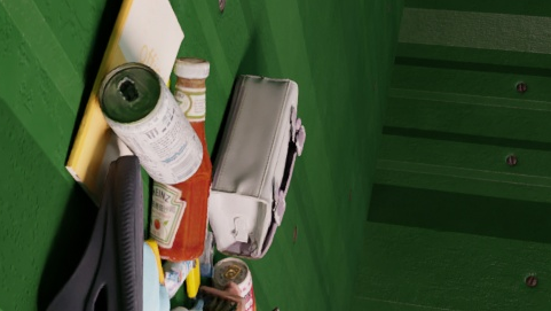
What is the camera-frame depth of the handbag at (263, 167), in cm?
136.6
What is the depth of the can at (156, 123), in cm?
91.5
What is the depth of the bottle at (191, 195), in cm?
106.7
